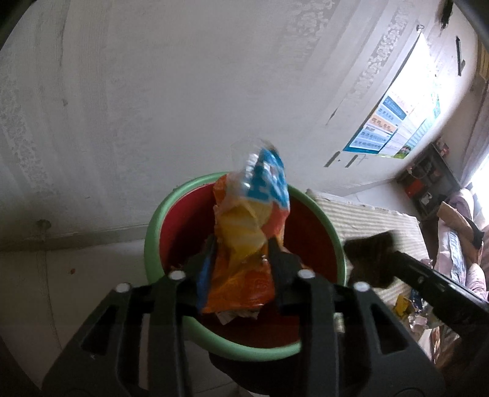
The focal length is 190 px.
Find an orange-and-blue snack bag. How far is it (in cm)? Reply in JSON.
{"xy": [244, 241], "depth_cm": 10.4}
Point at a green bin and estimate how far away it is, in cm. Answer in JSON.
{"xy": [153, 232], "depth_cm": 15.7}
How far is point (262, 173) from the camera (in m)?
0.109
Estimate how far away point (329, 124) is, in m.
0.473
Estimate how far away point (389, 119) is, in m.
0.567
